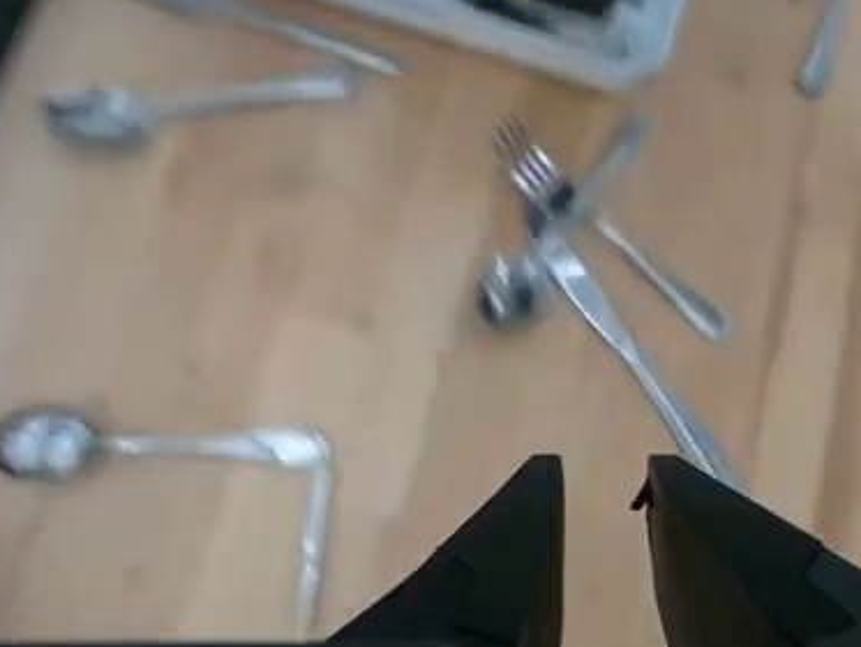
For the fingertips to be even with the silver spoon near <49, 447>, the arm must advance 10.0 in.
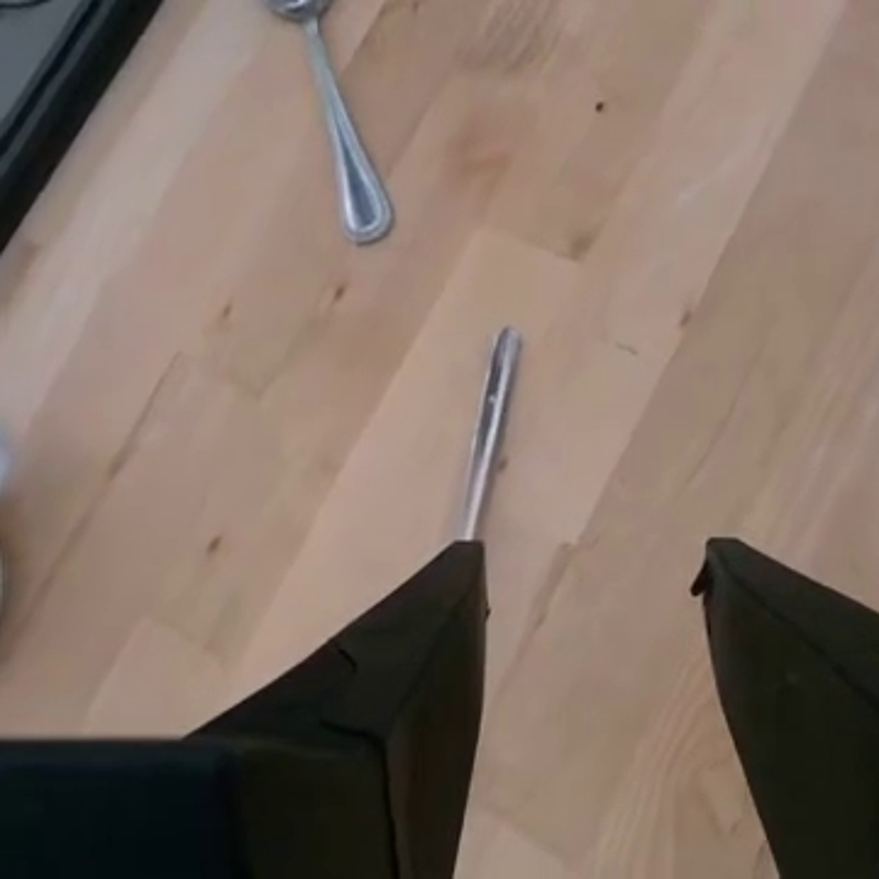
For the fingertips to be even with the spoon near <362, 196>, the arm must advance 9.7 in.
